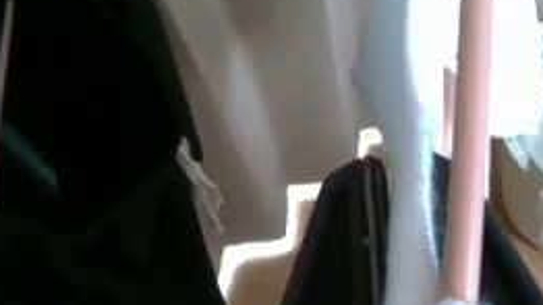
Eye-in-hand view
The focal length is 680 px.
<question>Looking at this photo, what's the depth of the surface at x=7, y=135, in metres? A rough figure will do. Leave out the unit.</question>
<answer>0.39</answer>
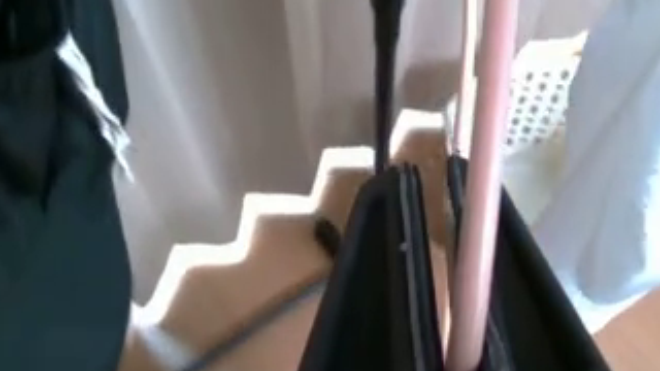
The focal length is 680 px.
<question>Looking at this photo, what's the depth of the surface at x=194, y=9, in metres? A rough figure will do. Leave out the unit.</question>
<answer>0.92</answer>
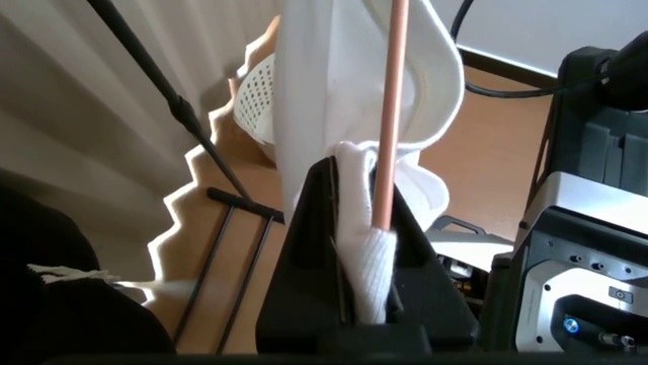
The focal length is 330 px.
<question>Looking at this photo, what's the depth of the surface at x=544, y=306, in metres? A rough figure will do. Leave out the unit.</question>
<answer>0.39</answer>
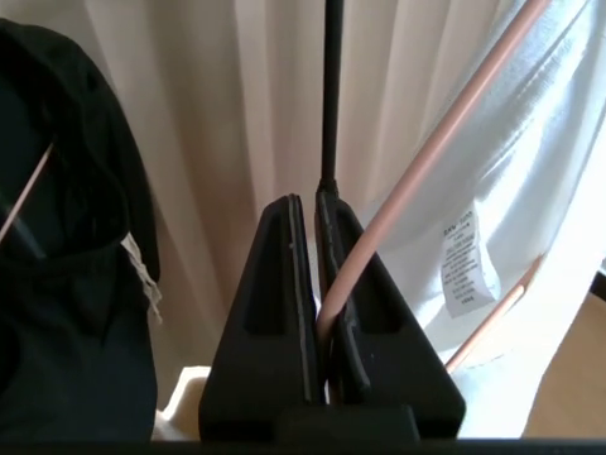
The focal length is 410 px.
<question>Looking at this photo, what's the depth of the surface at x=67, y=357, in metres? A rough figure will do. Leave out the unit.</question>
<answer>0.35</answer>
